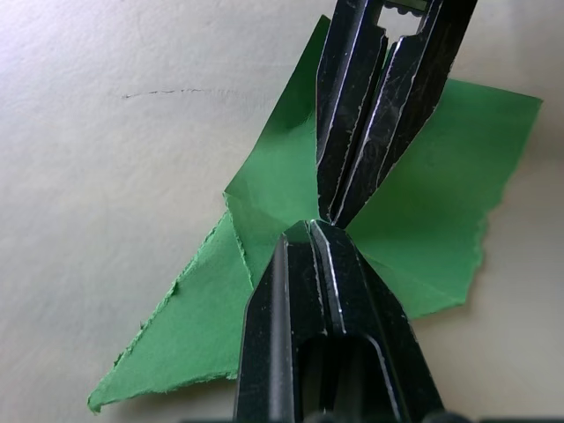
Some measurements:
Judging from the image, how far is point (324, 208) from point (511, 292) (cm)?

6.0 cm

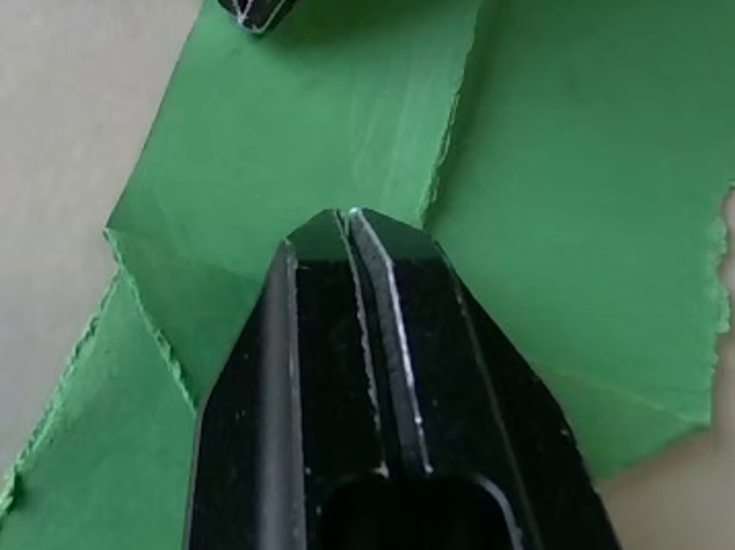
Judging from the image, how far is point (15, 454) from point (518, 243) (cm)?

6.8 cm

